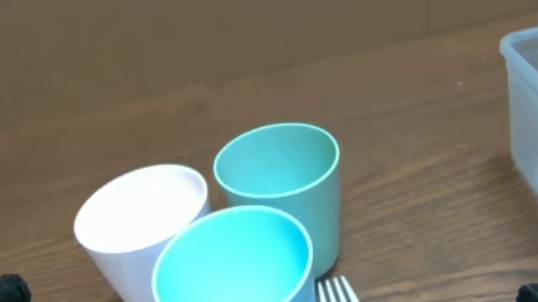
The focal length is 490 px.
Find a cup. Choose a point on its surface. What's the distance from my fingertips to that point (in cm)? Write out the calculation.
Where the fingertips would meet: pixel (270, 300), depth ≈ 9.5 cm
Cup: pixel (141, 209), depth ≈ 30.4 cm
Forward = object depth − fingertip depth = 30.4 − 9.5 = 20.9 cm
Right of the fingertips ≈ -8.2 cm
Down from the fingertips ≈ 1.7 cm
Total distance = √(forward² + right² + down²) = √(20.9² + (-8.2)² + 1.7²) = 22.5 cm
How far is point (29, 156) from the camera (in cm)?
54.0
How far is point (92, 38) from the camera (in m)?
0.572
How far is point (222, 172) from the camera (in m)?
0.299
